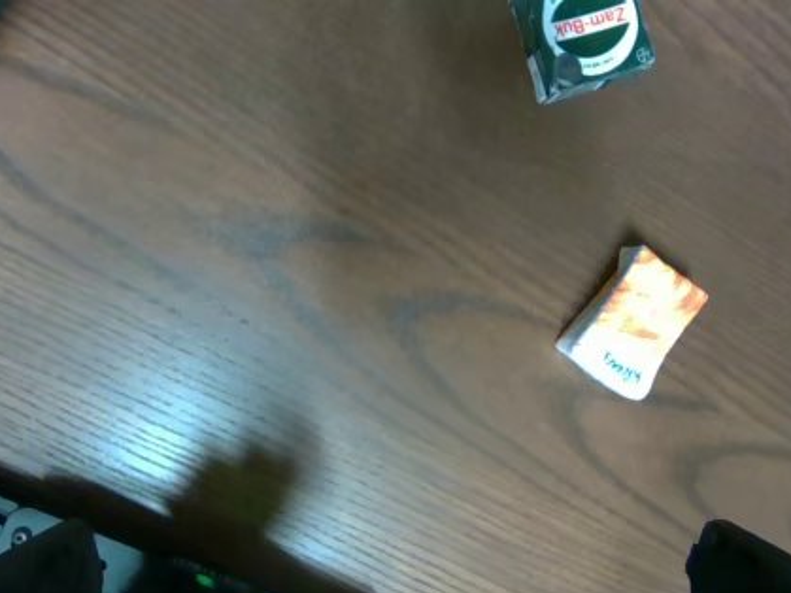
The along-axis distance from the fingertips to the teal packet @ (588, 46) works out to 28.8 centimetres.
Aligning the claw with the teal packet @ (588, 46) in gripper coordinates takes 10.6 centimetres to the right and 7.0 centimetres up.
